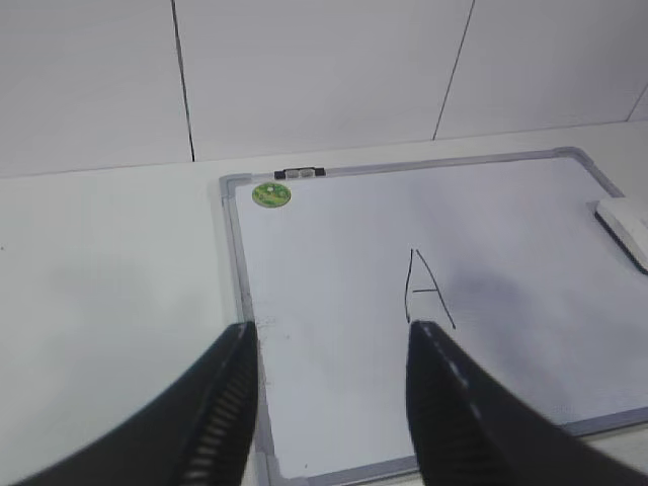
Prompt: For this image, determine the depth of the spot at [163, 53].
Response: 25in

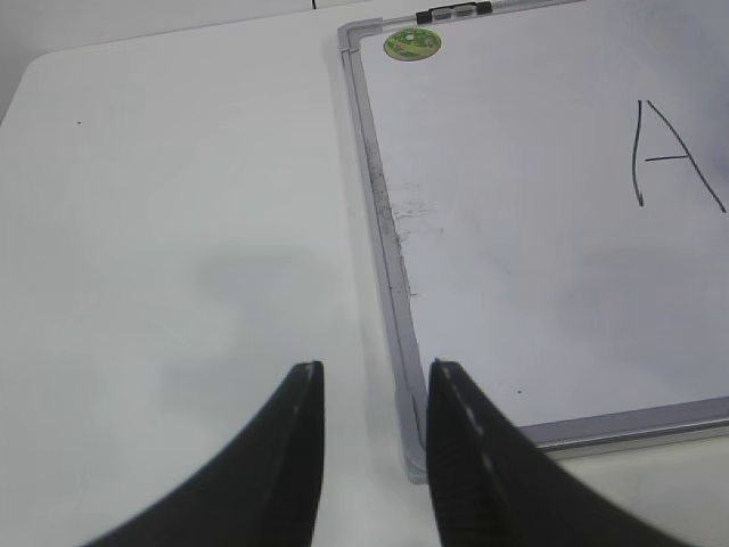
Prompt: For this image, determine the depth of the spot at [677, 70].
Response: 19in

